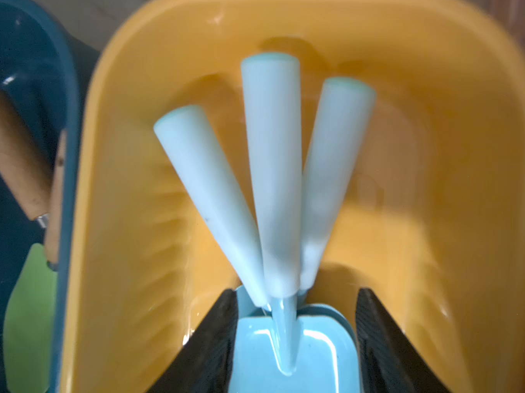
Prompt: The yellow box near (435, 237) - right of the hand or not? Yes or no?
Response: yes

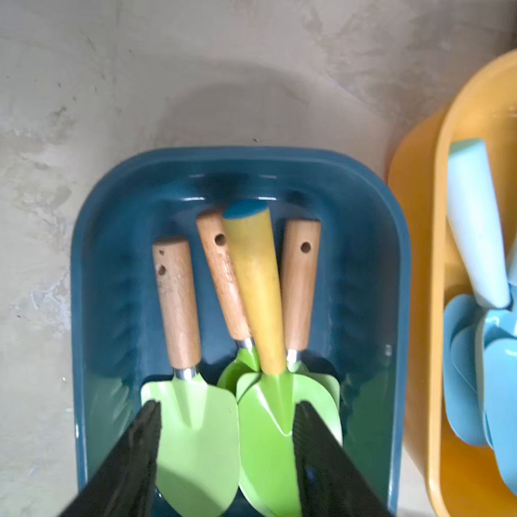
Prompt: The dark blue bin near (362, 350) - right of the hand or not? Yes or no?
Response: yes

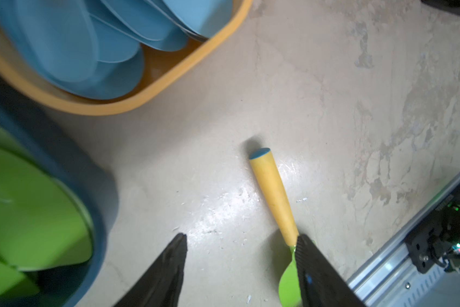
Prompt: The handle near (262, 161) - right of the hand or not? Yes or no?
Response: yes

